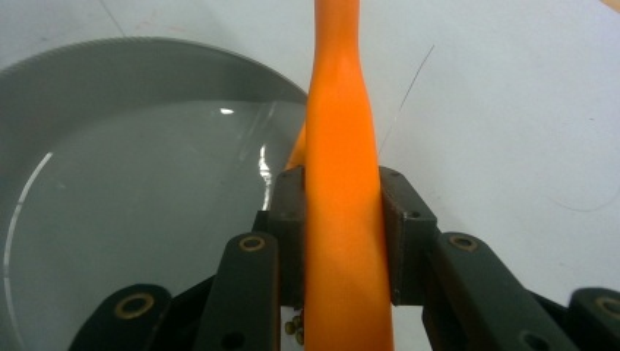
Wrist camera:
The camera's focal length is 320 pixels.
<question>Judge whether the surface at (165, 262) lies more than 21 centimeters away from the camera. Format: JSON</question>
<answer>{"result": false}</answer>
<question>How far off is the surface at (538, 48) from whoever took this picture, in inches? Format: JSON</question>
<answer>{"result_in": 8.4}</answer>
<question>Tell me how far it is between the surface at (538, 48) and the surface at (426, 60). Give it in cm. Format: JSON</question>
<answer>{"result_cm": 8.1}</answer>
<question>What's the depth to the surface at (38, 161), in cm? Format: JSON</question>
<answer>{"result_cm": 16.3}</answer>
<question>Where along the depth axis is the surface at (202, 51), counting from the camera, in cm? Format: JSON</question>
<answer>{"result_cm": 17.2}</answer>
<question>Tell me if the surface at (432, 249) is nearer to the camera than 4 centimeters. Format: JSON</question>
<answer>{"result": false}</answer>
